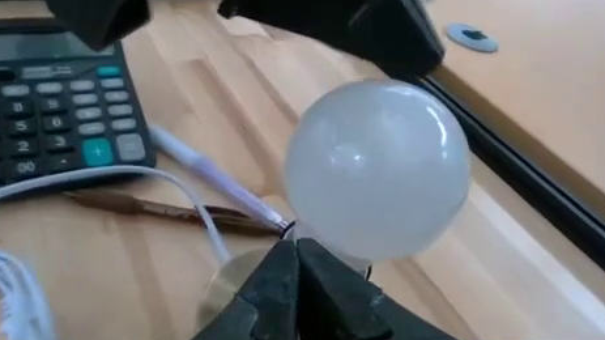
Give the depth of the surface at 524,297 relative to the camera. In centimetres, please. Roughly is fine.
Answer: 29
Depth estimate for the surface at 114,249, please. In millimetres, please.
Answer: 239
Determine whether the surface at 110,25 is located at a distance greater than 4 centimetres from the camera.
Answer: Yes.
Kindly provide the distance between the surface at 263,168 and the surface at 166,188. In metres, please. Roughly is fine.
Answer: 0.08
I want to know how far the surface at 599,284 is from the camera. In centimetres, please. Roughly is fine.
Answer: 32
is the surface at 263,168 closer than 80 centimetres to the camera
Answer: Yes.
